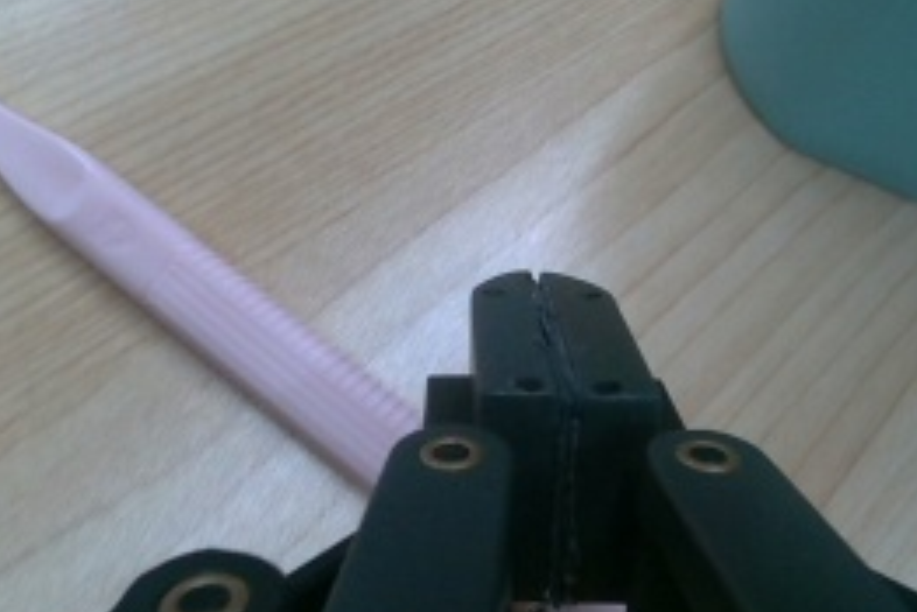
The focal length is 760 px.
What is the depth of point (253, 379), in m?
0.11
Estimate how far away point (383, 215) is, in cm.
12.6
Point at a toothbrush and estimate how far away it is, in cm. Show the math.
Pixel: (341, 410)
Edge pixels: (47, 222), (96, 162)
Span in pixels = √((96 - 47)² + (222 - 162)²) = 77 px
True span ≈ 1.2 cm
Depth = focal length × true span / span in pixels = 760 × 1.2 / 77 = 11.8 cm
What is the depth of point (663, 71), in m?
0.15
